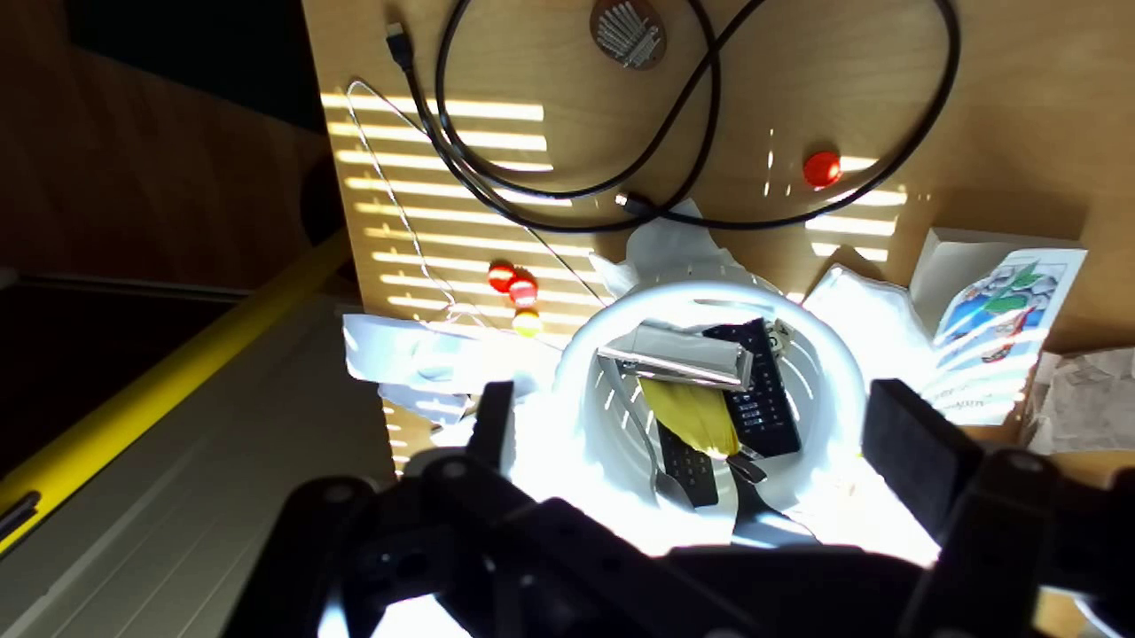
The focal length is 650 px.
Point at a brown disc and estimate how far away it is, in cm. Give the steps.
Pixel: (629, 35)
Edges: (591, 35), (665, 35)
Apparent size = 665 - 591 = 74 px
True size: about 6.2 cm
Distance = focal length * true size / apparent size = 650 * 6.2 / 74 = 54.5 cm
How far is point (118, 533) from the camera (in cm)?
108.2
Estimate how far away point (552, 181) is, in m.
0.64
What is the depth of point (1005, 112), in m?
0.54
